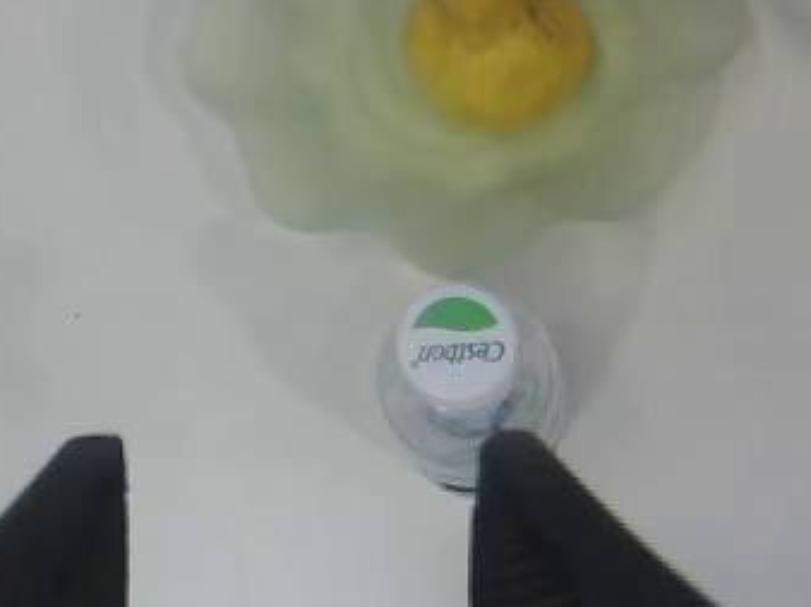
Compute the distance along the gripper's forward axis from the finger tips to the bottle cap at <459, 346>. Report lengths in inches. 6.6 inches
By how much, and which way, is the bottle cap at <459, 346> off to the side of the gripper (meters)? right by 0.044 meters
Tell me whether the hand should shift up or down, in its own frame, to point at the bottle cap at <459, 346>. down
